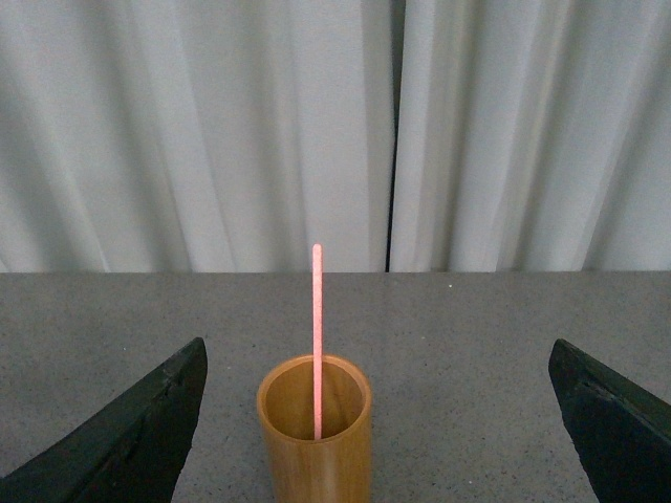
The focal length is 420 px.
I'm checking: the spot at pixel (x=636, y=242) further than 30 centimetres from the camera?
Yep.

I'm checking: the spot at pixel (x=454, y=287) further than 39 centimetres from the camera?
Yep.

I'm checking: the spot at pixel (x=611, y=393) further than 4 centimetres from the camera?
Yep.

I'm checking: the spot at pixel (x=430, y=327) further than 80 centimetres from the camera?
Nope.

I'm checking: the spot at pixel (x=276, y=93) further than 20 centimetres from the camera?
Yep.

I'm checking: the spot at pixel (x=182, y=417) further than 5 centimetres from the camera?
Yep.

